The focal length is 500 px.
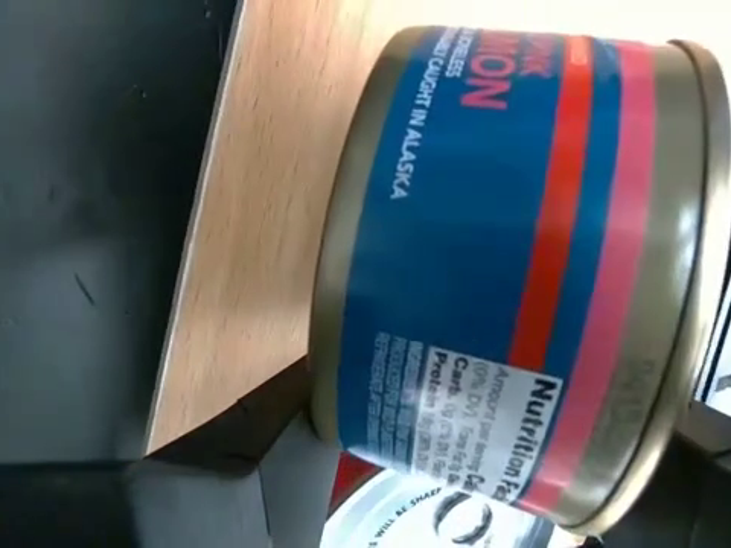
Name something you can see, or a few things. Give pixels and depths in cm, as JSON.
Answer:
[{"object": "silver lid", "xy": [437, 519], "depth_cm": 15.0}, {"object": "blue-and-red can", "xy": [521, 274], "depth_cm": 6.0}]

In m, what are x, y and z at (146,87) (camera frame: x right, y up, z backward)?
(-0.065, 0.056, -0.153)

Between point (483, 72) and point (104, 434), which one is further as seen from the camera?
point (104, 434)

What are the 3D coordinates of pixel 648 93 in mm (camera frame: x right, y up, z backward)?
(37, 24, -62)

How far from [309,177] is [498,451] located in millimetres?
93

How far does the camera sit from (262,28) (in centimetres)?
12.2

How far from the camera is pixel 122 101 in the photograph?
152mm

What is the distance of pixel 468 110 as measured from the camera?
0.07 metres

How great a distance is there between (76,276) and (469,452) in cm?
14.3

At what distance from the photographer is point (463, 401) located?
0.07m

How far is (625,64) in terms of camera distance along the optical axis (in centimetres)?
6.6

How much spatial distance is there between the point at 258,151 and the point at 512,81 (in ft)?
0.26

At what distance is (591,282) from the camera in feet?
0.19

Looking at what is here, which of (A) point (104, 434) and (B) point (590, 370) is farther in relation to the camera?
(A) point (104, 434)

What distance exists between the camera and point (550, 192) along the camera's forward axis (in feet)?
0.20

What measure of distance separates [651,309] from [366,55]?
0.343 ft

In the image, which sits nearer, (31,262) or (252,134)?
(252,134)

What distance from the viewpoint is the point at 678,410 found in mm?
57
